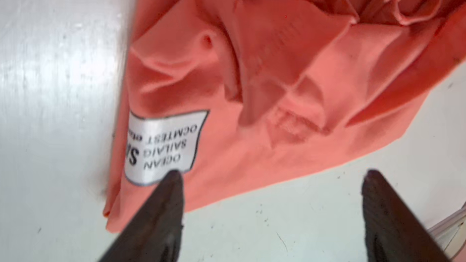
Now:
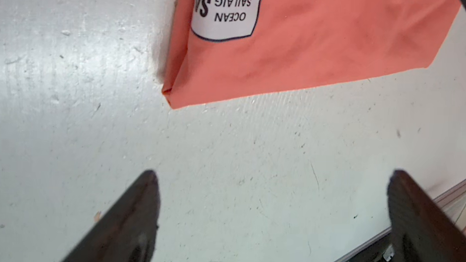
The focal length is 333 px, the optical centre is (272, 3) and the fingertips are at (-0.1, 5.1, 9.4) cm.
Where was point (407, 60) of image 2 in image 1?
[374, 144]
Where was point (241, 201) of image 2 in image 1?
out of view
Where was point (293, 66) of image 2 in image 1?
[242, 178]
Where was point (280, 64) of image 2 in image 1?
[227, 181]
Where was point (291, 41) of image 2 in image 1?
[237, 161]
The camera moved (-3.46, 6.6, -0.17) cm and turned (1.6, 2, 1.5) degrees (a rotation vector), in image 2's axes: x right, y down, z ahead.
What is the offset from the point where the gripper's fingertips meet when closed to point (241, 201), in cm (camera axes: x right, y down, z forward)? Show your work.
Same point in image 1: out of view, so can't triangulate
Depth ~ 25.3 cm
Right of the camera ~ -2.4 cm
Down from the camera ~ 14.1 cm
Offset = (right, down, depth) - fingertips = (-2.4, 14.1, 25.3) - (-0.1, 5.1, 9.4) = (-2.3, 9.0, 15.9) cm
Between the fingers? no
